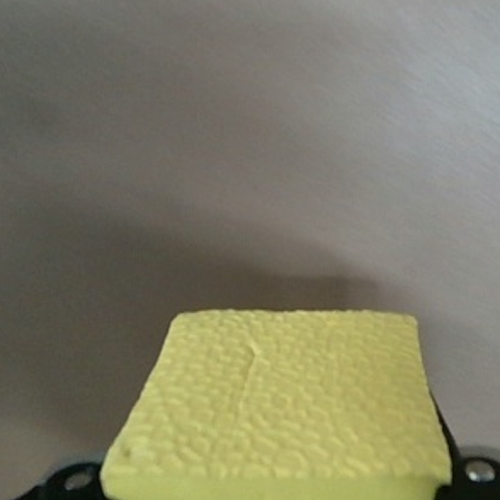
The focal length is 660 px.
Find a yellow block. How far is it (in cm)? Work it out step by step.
Location: (278, 446)
Edges: (116, 442), (444, 442)
Size in pixels = 444 - 116 = 328 px
Real size: about 5.8 cm
Depth = focal length * real size / size in pixels = 660 * 5.8 / 328 = 11.7 cm
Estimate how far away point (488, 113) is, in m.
0.18
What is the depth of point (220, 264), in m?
0.18
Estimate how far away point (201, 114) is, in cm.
17.3
